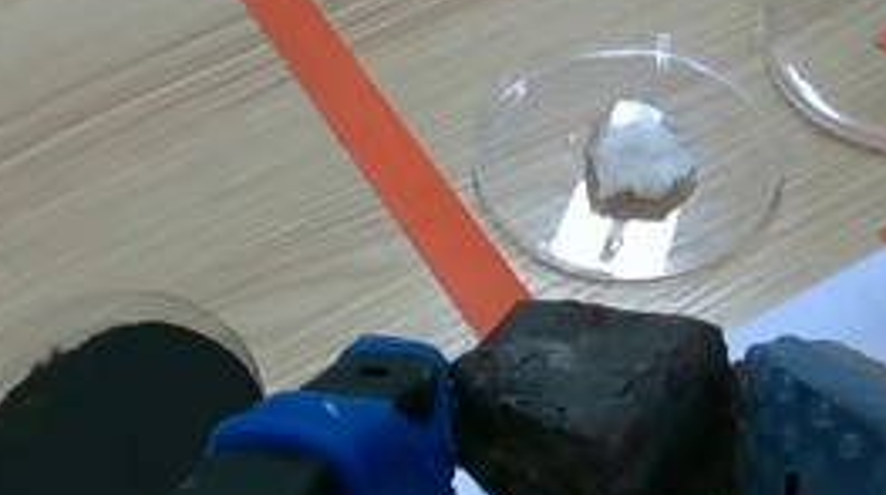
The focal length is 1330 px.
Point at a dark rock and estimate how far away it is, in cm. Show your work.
Position in the image: (591, 412)
Opposite edges: (456, 420), (733, 460)
Size in the image = √((733 − 456)² + (460 − 420)²) = 280 px
Actual size ≈ 3.1 cm
Distance from the camera = focal length × actual size / size in the image = 1330 × 3.1 / 280 = 14.7 cm
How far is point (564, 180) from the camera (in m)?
0.392
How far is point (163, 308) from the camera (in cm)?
37.1
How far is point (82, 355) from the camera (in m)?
0.364
